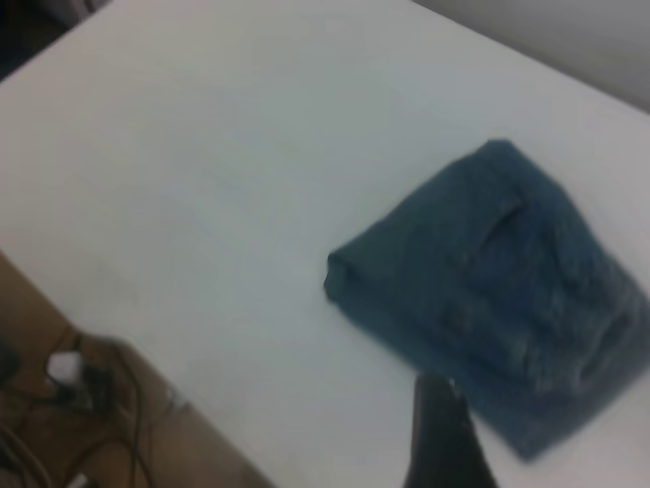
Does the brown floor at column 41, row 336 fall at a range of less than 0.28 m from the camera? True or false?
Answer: False.
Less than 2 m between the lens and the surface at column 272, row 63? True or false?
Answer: True.
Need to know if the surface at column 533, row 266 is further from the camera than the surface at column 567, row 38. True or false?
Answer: False.
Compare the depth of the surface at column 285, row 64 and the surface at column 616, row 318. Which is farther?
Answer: surface at column 285, row 64
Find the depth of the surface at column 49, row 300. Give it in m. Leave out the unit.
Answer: 0.654
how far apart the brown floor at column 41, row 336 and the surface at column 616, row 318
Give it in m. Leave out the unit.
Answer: 0.558
